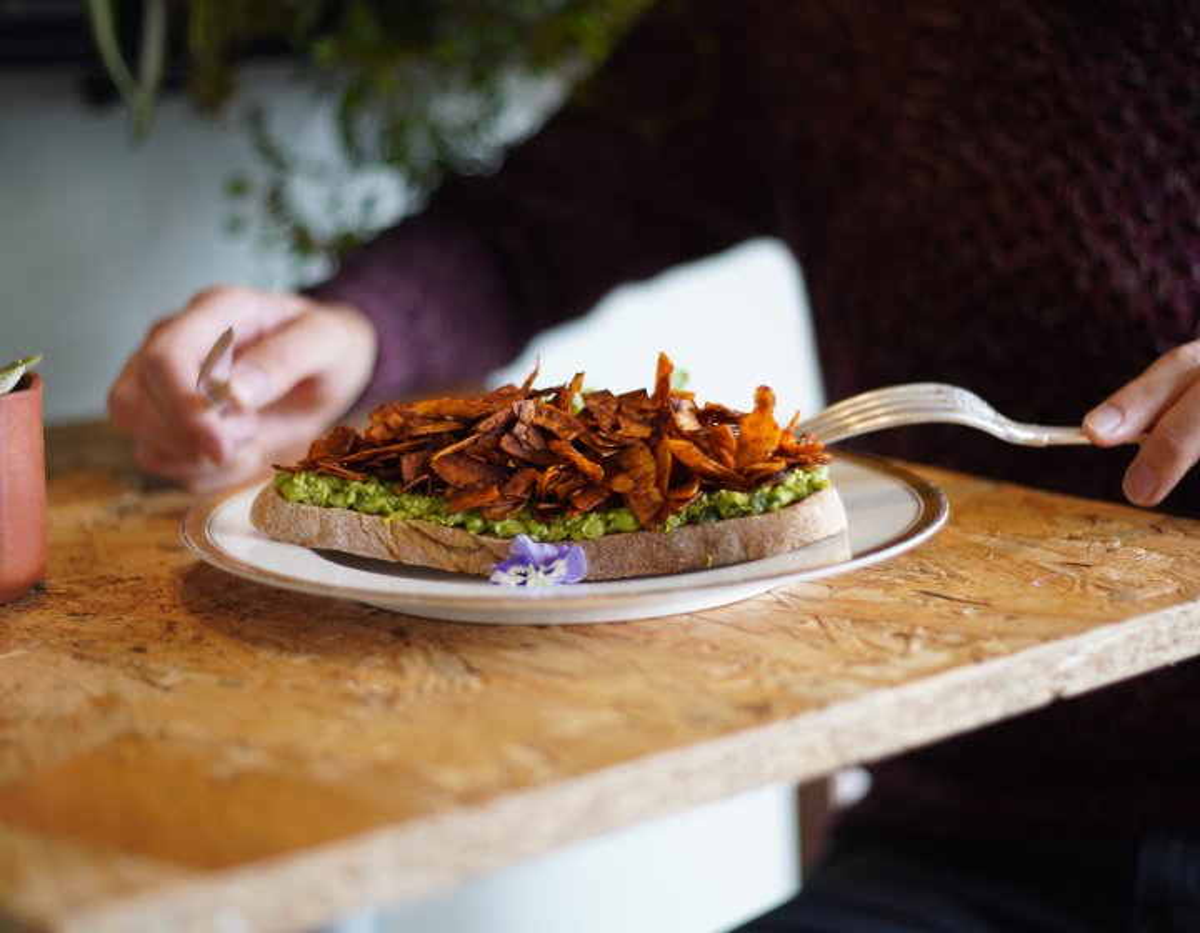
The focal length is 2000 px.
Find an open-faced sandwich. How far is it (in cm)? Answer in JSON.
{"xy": [562, 480], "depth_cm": 64.2}
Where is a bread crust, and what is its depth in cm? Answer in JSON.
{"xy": [600, 548], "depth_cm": 63.8}
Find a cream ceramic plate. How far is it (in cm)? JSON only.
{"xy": [470, 598], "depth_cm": 58.4}
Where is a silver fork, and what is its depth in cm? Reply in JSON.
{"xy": [929, 412], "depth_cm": 69.2}
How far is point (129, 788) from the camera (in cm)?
51.7
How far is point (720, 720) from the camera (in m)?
0.545
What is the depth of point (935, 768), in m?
0.886
